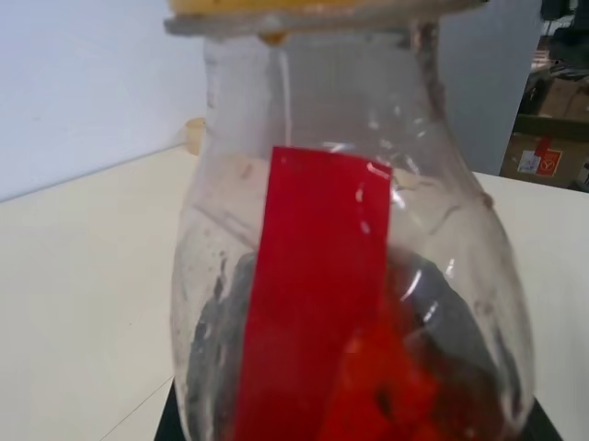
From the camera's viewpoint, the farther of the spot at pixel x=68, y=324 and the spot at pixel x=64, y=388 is the spot at pixel x=68, y=324.
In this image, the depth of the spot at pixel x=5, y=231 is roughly 42.1 cm.
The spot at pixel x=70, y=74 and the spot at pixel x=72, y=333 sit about 46.4 cm from each other.
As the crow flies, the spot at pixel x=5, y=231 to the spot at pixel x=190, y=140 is 35.5 cm.
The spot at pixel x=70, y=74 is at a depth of 56.6 cm.
